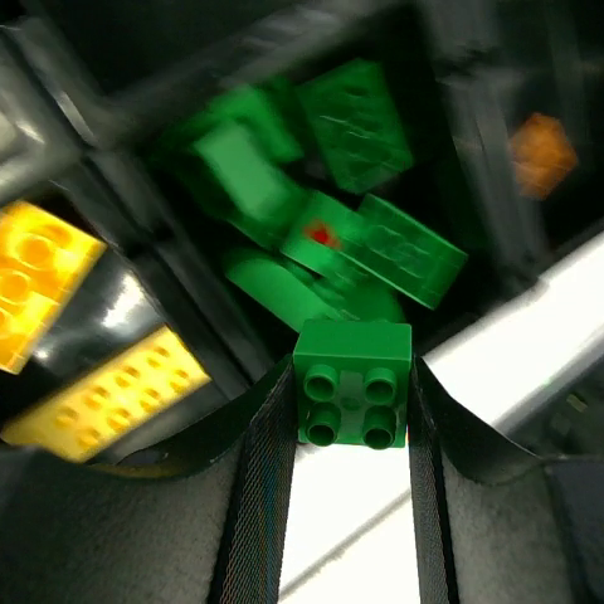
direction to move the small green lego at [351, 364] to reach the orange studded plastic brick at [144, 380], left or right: left
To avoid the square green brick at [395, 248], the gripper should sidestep left.
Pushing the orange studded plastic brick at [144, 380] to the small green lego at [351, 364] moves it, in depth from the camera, closer
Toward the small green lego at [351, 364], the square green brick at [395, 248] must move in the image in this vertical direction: down.
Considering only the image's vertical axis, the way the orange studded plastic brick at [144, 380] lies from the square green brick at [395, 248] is down.
